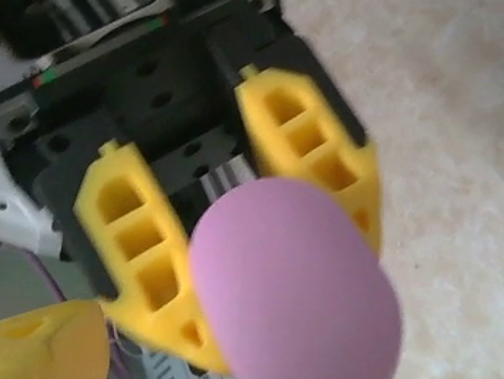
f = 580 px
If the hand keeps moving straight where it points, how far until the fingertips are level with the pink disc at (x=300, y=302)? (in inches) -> approximately 1.0 in
